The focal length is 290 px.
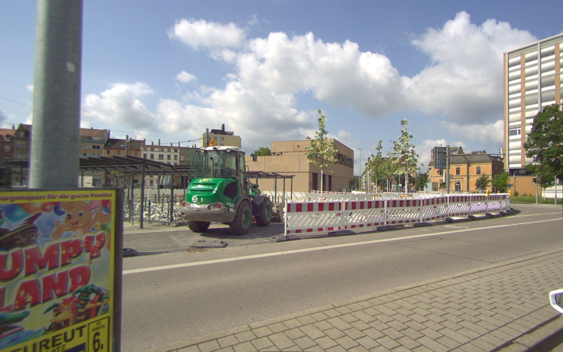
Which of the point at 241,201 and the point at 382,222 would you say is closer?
the point at 241,201

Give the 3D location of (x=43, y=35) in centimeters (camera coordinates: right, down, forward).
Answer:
(-107, -61, 129)

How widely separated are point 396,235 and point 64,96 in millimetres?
8740

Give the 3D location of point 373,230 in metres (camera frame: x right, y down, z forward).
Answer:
(3.08, 1.72, 9.89)

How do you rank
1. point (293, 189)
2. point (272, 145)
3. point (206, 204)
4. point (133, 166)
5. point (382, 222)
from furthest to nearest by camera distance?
point (272, 145) > point (293, 189) > point (133, 166) > point (382, 222) > point (206, 204)

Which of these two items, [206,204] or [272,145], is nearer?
[206,204]

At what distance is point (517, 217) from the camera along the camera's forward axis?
44.9 feet

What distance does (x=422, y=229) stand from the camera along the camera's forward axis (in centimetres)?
991

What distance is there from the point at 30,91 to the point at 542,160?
68.3 meters

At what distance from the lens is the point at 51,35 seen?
1398 mm

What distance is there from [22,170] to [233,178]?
7730 millimetres

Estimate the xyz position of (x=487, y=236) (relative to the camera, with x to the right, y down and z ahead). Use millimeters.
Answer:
(5937, 1638, 8408)

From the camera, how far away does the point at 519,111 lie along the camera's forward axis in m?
75.9

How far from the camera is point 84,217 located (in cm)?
603

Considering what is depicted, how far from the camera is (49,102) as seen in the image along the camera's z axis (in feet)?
4.27

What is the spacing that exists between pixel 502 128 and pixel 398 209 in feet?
268

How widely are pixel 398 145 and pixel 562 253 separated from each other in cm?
1477

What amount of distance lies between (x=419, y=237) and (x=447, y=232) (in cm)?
166

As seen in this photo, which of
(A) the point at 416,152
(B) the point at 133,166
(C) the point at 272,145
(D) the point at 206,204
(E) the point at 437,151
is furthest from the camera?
(C) the point at 272,145

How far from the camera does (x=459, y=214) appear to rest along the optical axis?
46.0ft

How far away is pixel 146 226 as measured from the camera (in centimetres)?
1119

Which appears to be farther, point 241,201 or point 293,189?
point 293,189

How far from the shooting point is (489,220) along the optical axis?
1268cm
